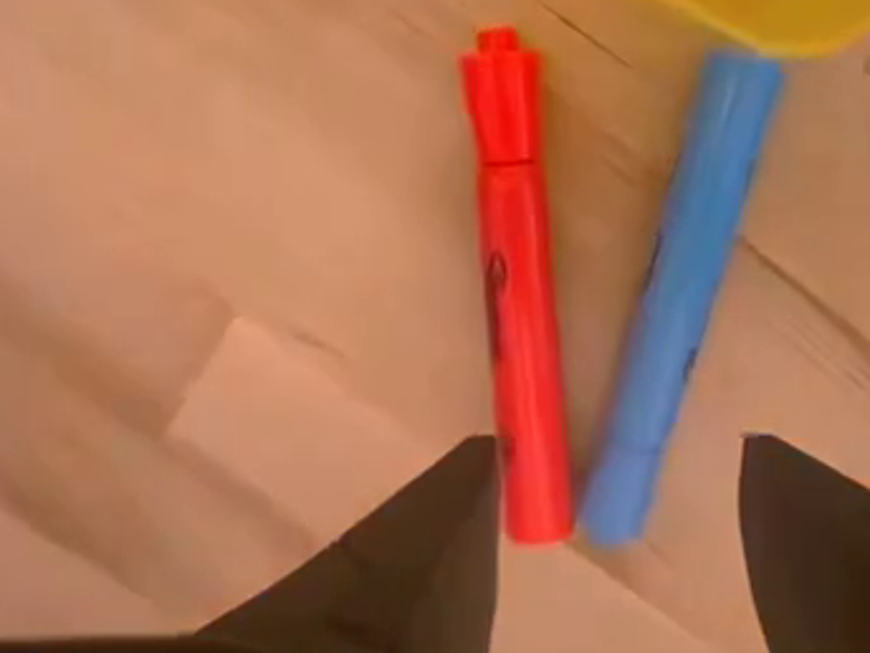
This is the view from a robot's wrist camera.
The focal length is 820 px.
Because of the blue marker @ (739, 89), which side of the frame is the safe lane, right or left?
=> left
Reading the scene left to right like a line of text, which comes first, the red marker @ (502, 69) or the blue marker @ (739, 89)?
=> the red marker
